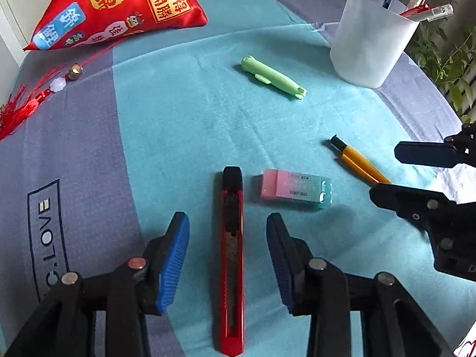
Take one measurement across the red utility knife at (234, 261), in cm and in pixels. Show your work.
Physical size ≈ 1.4 cm
Edge pixels: (219, 261), (243, 262)
Apparent size = √((243 − 219)² + (262 − 261)²) = 24 px
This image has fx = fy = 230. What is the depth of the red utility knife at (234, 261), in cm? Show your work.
Distance from the camera = focal length × physical size ÷ apparent size = 230 × 1.4 ÷ 24 = 13.4 cm
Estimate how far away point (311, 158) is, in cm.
16.8
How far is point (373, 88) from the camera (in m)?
0.21
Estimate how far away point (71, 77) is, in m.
0.20
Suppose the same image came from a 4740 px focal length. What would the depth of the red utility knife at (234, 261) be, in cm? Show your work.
Distance from the camera = focal length × physical size ÷ apparent size = 4740 × 1.4 ÷ 24 = 276.5 cm
